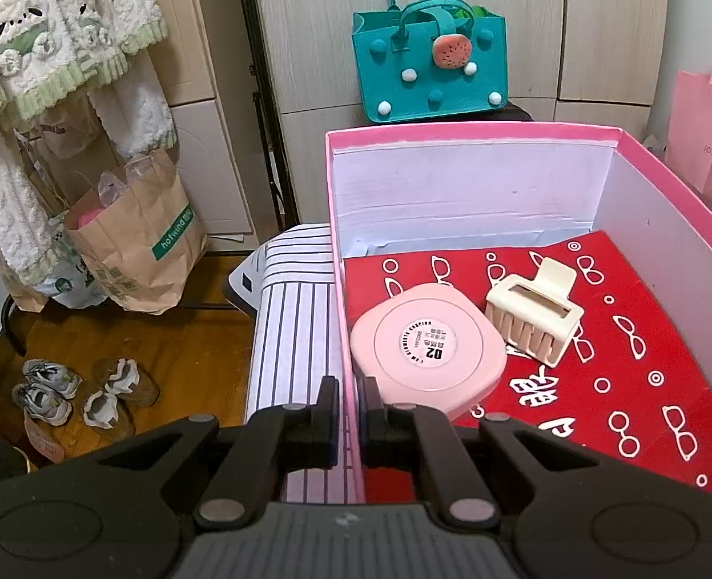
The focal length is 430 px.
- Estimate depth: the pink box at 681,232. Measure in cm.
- 20.1 centimeters
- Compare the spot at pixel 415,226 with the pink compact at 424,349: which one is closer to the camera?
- the pink compact at 424,349
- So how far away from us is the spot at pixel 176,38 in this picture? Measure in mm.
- 883 millimeters
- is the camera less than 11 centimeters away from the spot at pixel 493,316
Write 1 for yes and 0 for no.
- 0
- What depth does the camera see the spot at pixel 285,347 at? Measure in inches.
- 10.5 inches
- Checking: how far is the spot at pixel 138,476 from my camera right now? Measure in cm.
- 6.2 centimeters
